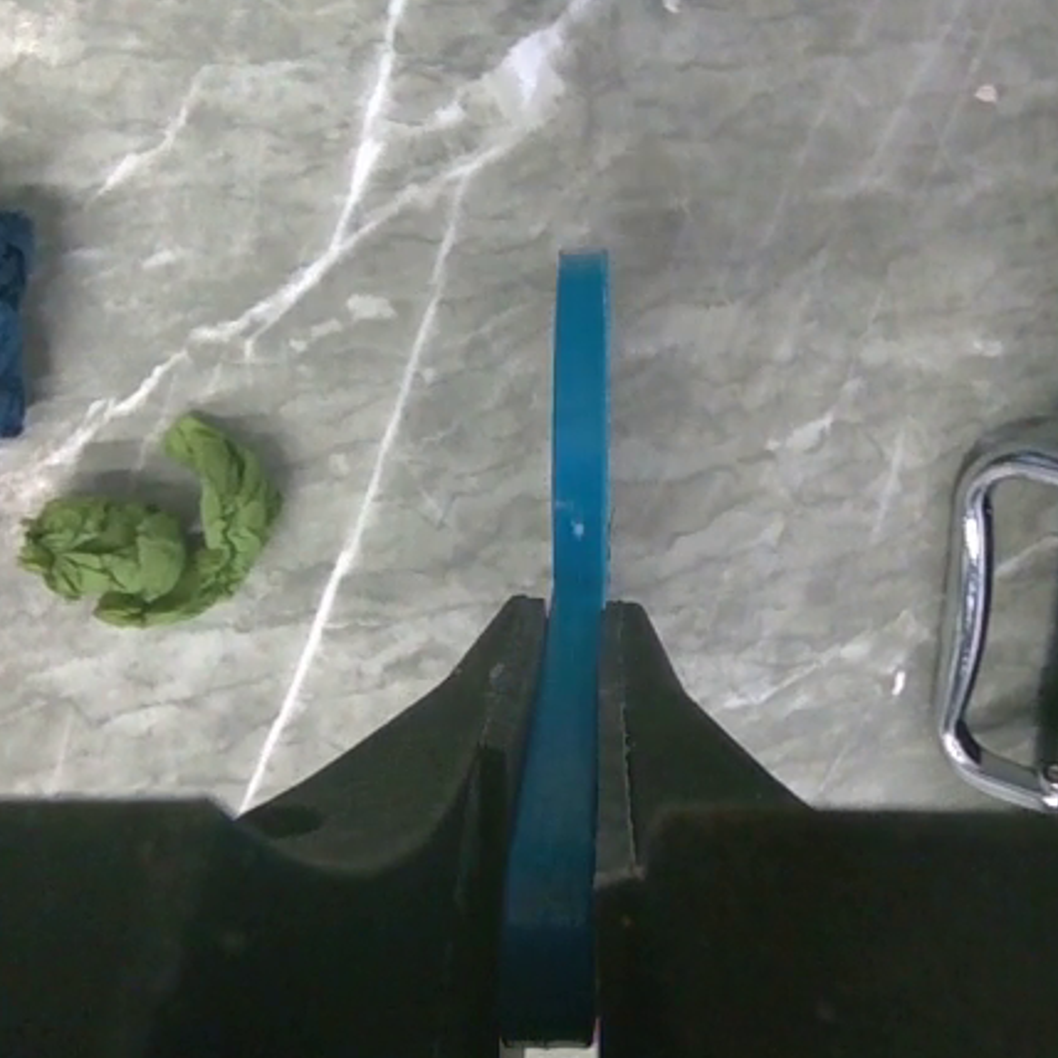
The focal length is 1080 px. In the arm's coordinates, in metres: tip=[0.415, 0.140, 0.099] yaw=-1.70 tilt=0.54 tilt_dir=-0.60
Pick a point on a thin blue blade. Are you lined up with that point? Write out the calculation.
Thin blue blade: pixel (547, 901)
Where the gripper would land: (480, 416)
Offset right in the picture: about -0.015 m, ignoring height (the point only appears right of the landing spot because of the viewpoint)
Offset up in the picture: about 0.008 m, ignoring height (the point only appears below the landing spot because of the viewpoint)
Picture right, in the arm's axes = (cos(yaw), sin(yaw)) = (cos(-1.70), sin(-1.70)) = (-0.129, -0.992)
Picture up, in the arm's axes = (-sin(yaw), cos(yaw)) = (0.992, -0.129)
Move = offset right * picture right + offset up * picture up = -0.015 * (-0.129, -0.992) + 0.008 * (0.992, -0.129) = (0.010, 0.014) m
New position = tip + move = (0.415, 0.140) + (0.010, 0.014) = (0.425, 0.154) m
Length of the move = sqrt(0.010^2 + 0.014^2) = 0.017 m
Lined up (within 0.02 m)? 0.017 < 0.02, so yes
